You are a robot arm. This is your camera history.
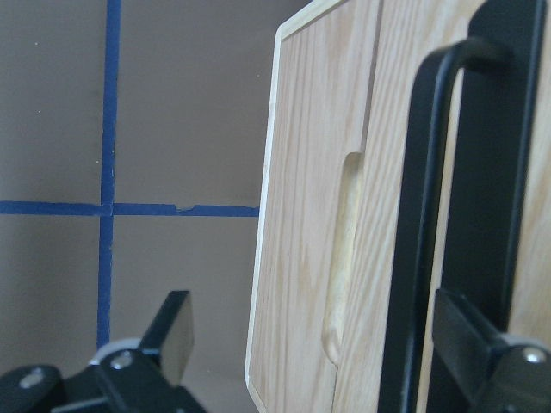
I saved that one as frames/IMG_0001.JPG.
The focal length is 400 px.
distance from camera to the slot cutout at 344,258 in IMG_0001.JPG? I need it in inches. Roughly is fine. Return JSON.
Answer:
{"result_in": 9}
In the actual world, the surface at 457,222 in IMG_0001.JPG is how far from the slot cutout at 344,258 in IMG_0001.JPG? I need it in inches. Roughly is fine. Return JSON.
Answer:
{"result_in": 3}
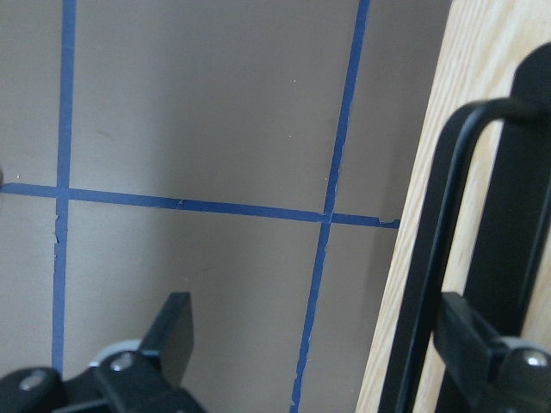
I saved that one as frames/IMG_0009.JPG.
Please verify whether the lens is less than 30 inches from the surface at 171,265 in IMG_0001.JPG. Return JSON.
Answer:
{"result": true}
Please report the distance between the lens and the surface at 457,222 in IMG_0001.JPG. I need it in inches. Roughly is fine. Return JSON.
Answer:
{"result_in": 6}
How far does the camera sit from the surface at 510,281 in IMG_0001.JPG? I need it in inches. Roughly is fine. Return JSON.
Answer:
{"result_in": 5}
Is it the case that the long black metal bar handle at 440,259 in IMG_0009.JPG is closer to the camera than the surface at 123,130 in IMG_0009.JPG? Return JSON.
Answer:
{"result": true}
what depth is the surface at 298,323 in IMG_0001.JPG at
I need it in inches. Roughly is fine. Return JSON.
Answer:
{"result_in": 11}
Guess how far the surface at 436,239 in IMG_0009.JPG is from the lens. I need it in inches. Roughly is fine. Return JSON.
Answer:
{"result_in": 5}
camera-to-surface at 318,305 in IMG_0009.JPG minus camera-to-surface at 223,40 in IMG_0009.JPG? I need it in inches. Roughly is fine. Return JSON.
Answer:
{"result_in": 3}
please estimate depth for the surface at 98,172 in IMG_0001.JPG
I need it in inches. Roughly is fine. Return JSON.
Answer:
{"result_in": 12}
